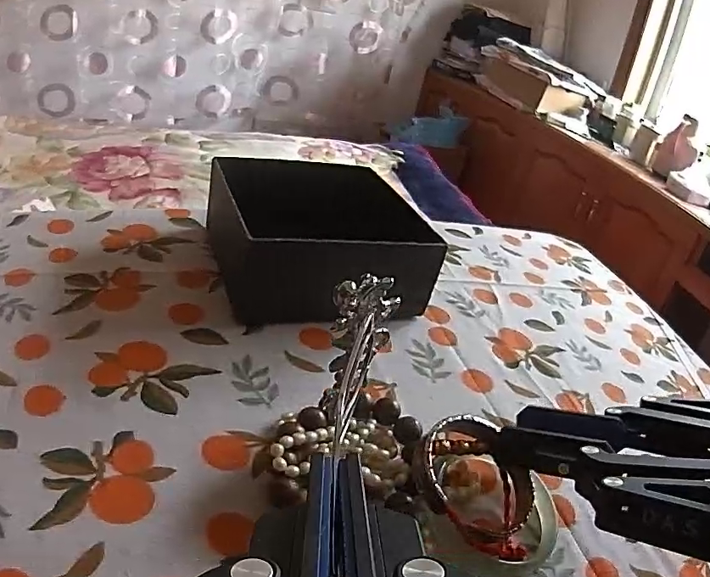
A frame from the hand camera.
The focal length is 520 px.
the surface at column 706, row 503 depth (mm)	134
the surface at column 112, row 535 depth (mm)	169
farther target (the surface at column 377, row 465, the surface at column 170, row 162)	surface at column 170, row 162
the surface at column 239, row 394 depth from viewpoint (mm)	253
farther object (the surface at column 216, row 423 | the surface at column 461, row 261)	surface at column 461, row 261
point-to-point distance the surface at column 377, row 465–the surface at column 706, row 503 (mm)	136
Euclidean the surface at column 461, row 261–the surface at column 239, row 394 (mm)	251
